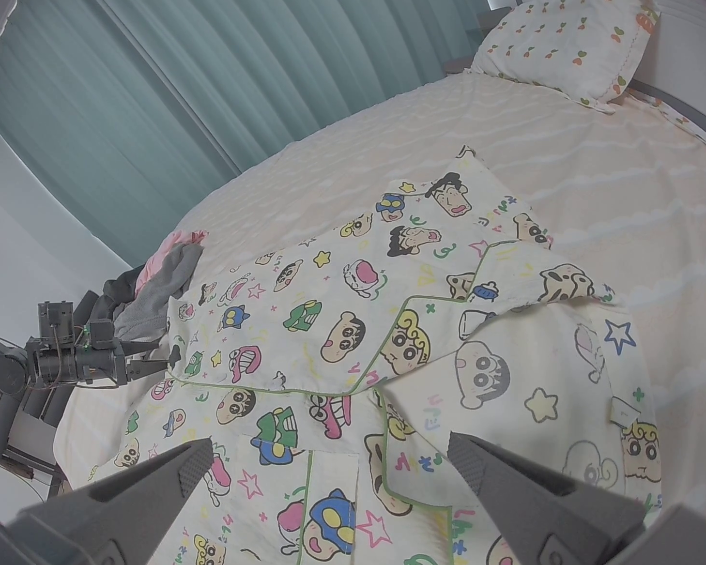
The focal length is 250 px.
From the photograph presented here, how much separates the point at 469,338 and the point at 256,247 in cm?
39.2

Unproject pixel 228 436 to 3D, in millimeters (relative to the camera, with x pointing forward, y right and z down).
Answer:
(192, -117, 145)

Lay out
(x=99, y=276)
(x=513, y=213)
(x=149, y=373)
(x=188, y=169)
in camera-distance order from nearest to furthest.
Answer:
(x=513, y=213)
(x=149, y=373)
(x=188, y=169)
(x=99, y=276)

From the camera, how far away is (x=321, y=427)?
6.71 inches

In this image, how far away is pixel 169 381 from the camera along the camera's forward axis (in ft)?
0.927

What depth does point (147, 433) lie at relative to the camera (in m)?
0.236

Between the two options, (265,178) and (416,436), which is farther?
(265,178)

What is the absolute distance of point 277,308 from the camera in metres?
0.300

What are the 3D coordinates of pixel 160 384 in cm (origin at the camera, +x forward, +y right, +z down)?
(28.5, -28.4, 14.4)

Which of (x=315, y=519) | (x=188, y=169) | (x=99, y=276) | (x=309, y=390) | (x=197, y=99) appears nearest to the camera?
(x=315, y=519)

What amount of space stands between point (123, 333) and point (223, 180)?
4.705ft

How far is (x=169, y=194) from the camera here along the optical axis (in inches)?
59.82

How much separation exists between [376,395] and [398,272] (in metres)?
0.126

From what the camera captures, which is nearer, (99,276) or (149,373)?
(149,373)

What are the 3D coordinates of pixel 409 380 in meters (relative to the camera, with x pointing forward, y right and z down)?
(0.179, 0.044, 0.073)

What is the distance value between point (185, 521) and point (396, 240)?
37.0 cm

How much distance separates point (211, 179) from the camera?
1485mm

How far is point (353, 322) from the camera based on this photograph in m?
0.233

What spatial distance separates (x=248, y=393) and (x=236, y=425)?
0.034m

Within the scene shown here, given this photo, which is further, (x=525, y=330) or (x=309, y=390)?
(x=309, y=390)

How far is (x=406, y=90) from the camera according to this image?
47.18 inches

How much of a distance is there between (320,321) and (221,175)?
65.30 inches

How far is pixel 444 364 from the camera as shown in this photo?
177mm
